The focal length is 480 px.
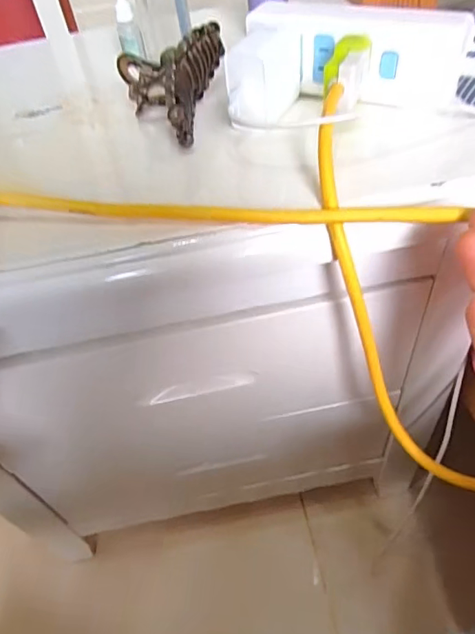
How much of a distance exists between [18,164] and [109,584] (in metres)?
0.519

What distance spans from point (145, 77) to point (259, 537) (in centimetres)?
55.7

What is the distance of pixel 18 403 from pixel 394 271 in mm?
304

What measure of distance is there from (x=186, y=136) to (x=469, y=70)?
0.633ft

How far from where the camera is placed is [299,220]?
0.905 ft

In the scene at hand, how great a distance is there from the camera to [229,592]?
0.600 m

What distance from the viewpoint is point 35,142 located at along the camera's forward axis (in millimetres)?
371

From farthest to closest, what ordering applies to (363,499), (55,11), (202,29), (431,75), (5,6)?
1. (5,6)
2. (55,11)
3. (363,499)
4. (202,29)
5. (431,75)

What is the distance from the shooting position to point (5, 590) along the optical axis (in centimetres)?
59.8

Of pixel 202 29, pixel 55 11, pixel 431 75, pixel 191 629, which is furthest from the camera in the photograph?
pixel 55 11

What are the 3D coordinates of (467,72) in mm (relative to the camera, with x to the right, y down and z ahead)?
(153, -162, 316)

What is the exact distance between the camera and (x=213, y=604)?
592 millimetres

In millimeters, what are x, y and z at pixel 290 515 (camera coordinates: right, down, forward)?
(71, 269, 646)

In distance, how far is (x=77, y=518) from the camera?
1.788 ft

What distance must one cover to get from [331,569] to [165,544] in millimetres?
219

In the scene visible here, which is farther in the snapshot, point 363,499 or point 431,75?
point 363,499

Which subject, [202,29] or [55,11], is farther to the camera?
[55,11]

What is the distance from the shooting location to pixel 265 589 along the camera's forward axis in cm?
59.5

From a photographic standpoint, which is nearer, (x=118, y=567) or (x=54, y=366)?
(x=54, y=366)

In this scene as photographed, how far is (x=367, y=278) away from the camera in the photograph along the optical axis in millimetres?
327

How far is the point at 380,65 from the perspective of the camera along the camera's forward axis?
32.6 cm

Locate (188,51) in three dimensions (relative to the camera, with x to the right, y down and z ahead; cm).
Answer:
(-3.6, -19.6, 35.2)

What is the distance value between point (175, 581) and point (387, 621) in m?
0.259
